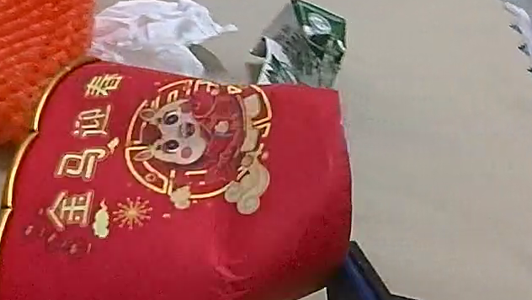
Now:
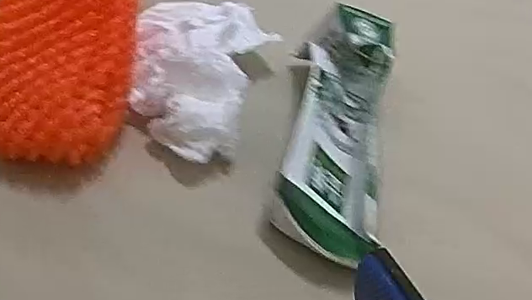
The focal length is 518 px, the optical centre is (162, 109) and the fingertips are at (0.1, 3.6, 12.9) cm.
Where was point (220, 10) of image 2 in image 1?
[178, 6]
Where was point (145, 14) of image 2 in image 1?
[105, 12]
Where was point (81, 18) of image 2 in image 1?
[38, 9]
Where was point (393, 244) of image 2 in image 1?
[356, 237]
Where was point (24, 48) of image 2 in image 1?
out of view
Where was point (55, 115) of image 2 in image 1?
[9, 98]
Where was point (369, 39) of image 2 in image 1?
[322, 31]
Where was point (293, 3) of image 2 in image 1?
[252, 6]
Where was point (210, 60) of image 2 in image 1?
[168, 48]
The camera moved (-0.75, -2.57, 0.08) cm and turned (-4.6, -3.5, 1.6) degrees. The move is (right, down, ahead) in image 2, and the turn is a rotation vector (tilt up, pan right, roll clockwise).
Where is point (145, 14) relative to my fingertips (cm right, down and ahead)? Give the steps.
Same point in image 1: (105, 12)
Lens distortion: small
Without the rotation = (105, 12) rotated by (4.6, 3.5, -1.6) degrees = (133, -30)
Disparity in y = -30 - 14 = -44 px
Pixels from centre = -30 - 109 = -139 px
Depth = (focal length * move down - pixels from centre * move ahead) / disparity = (518 * (-2.57) - (-139) * 0.08) / (-44) = (-1331.26 - (-11.12)) / (-44) = -1320.14 / (-44) = 30.0 cm
Right of the camera = (x - centre x) * depth / focal length = (145 - 162) * 30.0 / 518 = -1.0 cm
Down from the camera = (y - centre y) * depth / focal length = (14 - 109) * 30.0 / 518 = -5.5 cm
From the fingertips = (right, down, depth) - fingertips = (-1.0, -5.5, 30.0) - (0.1, 3.6, 12.9) = (-1.1, -9.1, 17.1) cm
Would closing now pinch that exact spot? no
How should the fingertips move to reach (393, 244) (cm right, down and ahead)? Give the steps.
Same point in image 1: (356, 237)
Lens distortion: too large to triangulate
Depth: about 19.8 cm
Right of the camera: about 9.8 cm
Down from the camera: about 5.7 cm
From the fingertips = (right, down, depth) - fingertips = (9.8, 5.7, 19.8) - (0.1, 3.6, 12.9) = (9.7, 2.1, 6.9) cm
Would closing now pinch that exact spot? no
